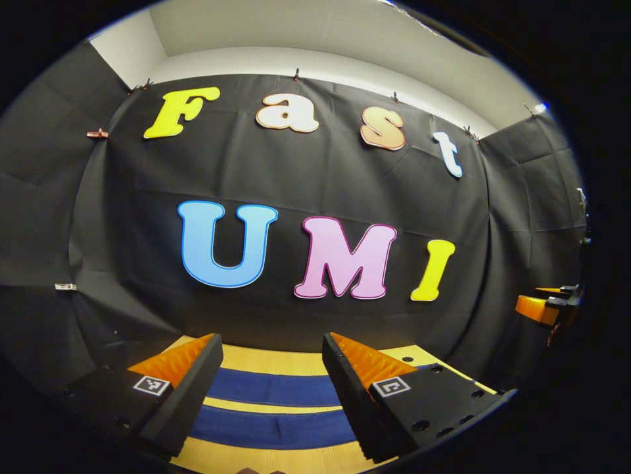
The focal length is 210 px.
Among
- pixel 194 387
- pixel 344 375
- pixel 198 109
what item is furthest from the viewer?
pixel 198 109

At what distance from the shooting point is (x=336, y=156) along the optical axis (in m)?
0.698

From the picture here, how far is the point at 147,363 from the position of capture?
0.217ft

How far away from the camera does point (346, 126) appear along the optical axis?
71.1 cm

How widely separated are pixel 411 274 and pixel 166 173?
1.036 metres

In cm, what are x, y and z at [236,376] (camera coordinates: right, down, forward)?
(-23.3, 52.3, 51.2)

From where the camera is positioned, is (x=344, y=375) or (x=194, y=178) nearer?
(x=344, y=375)

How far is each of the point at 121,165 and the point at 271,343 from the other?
1.037 metres

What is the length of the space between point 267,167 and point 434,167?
0.742 meters

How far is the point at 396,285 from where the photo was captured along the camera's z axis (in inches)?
30.73

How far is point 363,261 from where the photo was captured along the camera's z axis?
2.415 ft

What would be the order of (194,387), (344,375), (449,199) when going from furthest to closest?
(449,199), (344,375), (194,387)

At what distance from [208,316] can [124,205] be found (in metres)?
0.594

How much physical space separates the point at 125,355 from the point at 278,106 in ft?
4.298

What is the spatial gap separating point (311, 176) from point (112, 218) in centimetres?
79.2

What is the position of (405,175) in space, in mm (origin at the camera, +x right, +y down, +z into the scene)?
(379, -280, 775)

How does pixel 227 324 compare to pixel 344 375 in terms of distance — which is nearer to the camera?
pixel 344 375

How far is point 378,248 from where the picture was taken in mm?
749

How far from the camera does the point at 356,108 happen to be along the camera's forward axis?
2.343 ft

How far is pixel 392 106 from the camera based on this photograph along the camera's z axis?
764mm

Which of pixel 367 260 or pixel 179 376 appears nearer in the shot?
pixel 179 376

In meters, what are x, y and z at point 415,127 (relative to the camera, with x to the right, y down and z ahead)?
(0.512, -0.585, 0.803)

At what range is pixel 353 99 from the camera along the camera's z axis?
0.712m
